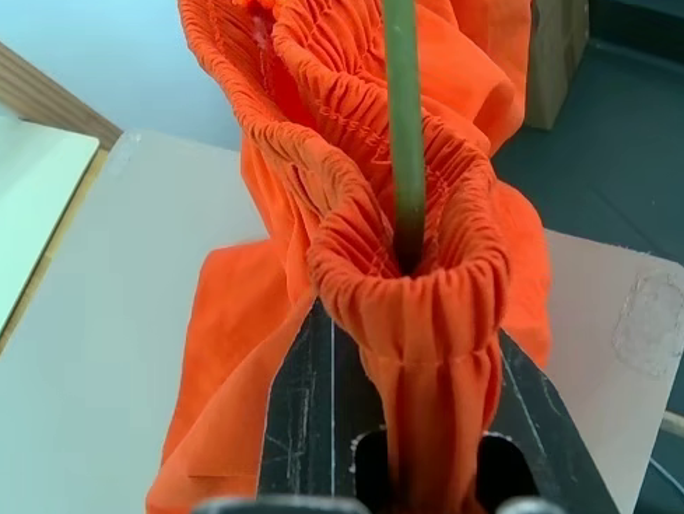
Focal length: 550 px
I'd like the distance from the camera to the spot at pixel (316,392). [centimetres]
6.4 centimetres.
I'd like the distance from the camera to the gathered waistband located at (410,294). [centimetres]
5.7 centimetres.
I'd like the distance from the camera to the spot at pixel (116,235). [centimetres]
44.3 centimetres.
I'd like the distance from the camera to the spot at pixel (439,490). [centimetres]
6.3 centimetres.
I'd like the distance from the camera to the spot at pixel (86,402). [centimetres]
39.2 centimetres.
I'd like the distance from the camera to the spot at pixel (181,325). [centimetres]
38.2 centimetres.
